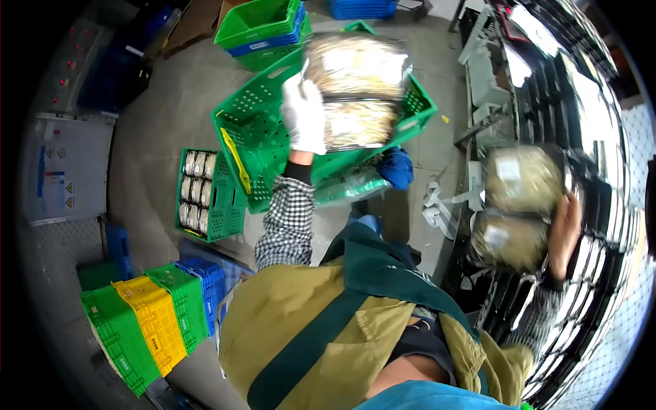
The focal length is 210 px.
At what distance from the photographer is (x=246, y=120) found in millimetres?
740

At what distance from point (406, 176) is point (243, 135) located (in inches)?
27.01

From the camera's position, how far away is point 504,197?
279 mm

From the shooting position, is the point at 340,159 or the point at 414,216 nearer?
the point at 340,159

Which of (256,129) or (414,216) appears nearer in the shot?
(256,129)

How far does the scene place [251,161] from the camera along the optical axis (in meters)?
0.736

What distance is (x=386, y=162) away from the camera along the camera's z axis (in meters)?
0.836

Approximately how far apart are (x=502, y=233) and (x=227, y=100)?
81.7 cm

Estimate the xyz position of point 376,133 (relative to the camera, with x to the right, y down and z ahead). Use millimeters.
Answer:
(78, -155, 414)

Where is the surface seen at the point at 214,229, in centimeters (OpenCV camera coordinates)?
(-81.9, 14.4, 121.6)

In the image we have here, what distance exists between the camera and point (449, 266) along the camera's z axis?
43.52 inches

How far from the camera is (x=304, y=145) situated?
1.061ft

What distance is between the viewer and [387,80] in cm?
31.5

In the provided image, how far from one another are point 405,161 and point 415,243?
0.772m

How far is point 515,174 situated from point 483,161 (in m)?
0.064

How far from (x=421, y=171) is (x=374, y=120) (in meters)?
1.098

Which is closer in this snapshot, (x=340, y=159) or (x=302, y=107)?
(x=302, y=107)

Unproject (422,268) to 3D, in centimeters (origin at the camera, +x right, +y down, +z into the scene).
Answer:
(59.4, 43.1, 138.7)

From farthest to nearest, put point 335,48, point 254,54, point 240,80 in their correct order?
point 240,80
point 254,54
point 335,48

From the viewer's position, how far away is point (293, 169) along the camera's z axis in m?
0.348

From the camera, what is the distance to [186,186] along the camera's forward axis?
47.09 inches

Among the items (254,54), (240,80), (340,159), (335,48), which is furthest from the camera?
(240,80)

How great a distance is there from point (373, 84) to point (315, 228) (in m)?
1.255
